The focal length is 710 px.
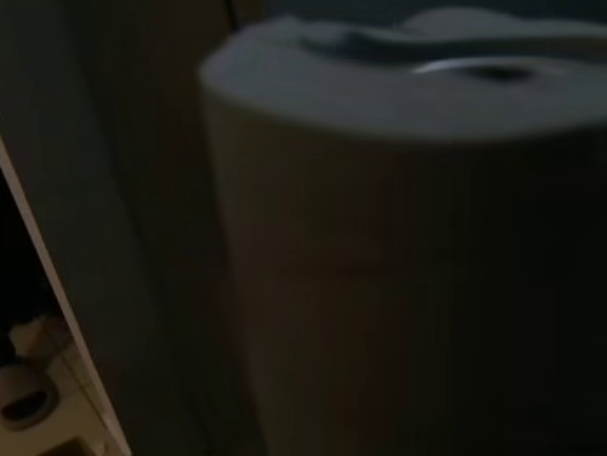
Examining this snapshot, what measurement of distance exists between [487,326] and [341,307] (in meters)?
0.015

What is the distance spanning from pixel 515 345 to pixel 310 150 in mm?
28

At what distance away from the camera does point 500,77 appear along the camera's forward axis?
0.082 m

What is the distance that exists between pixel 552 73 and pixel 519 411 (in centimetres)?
4.1

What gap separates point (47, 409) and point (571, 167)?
5.051 feet

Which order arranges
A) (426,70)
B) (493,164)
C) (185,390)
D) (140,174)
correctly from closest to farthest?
(493,164), (426,70), (140,174), (185,390)

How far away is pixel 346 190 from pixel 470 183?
1.2 centimetres

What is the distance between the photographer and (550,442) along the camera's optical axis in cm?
6.9

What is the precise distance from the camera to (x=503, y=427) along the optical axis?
69 millimetres

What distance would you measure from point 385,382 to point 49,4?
94.7cm

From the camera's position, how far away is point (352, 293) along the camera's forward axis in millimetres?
71

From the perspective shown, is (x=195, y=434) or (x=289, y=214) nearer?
(x=289, y=214)

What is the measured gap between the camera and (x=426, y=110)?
0.233 feet

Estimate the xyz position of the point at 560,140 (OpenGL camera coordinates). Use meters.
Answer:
(0.023, 0.008, -0.063)

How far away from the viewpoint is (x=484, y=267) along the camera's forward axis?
0.065 m

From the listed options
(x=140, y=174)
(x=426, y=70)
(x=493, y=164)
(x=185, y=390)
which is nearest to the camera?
(x=493, y=164)

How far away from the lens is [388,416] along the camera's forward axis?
0.071 metres

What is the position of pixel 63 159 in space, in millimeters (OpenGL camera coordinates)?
(-309, 89, -973)

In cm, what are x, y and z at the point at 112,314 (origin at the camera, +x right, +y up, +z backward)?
(-27.3, -12.5, -106.2)

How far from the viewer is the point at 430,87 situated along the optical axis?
7.9 centimetres

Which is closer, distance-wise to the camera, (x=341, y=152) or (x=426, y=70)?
(x=341, y=152)

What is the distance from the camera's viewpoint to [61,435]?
139.3cm

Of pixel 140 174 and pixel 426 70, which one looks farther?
pixel 140 174
